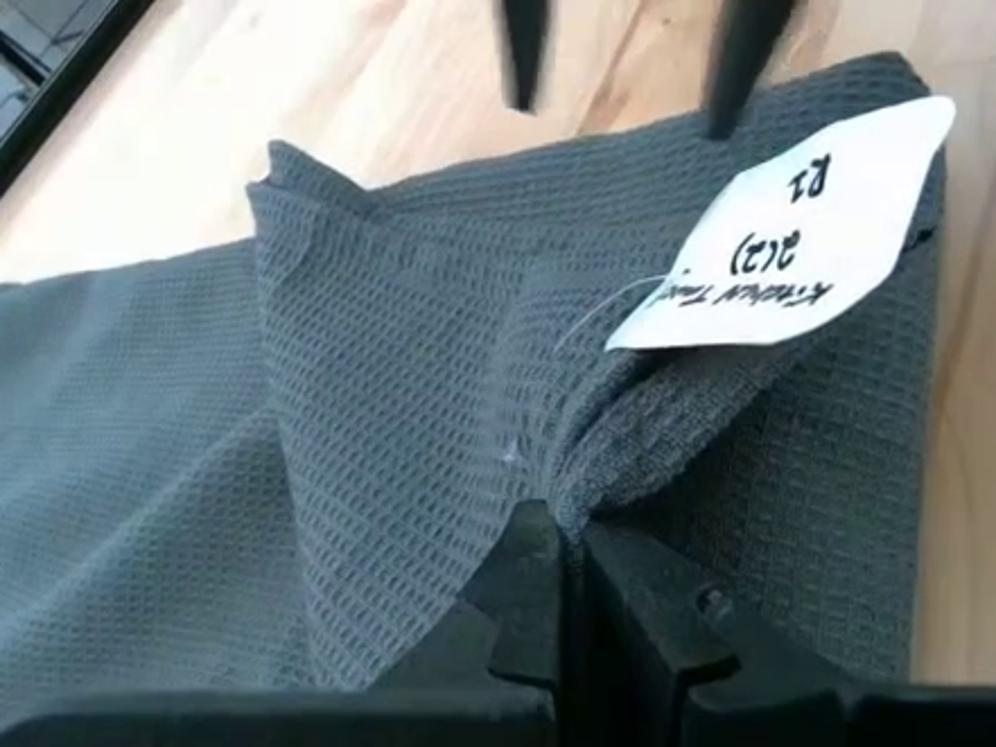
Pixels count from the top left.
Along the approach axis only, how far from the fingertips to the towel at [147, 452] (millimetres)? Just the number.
138
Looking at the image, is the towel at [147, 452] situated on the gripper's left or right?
left
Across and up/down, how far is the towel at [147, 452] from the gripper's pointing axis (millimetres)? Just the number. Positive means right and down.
[-130, 45]
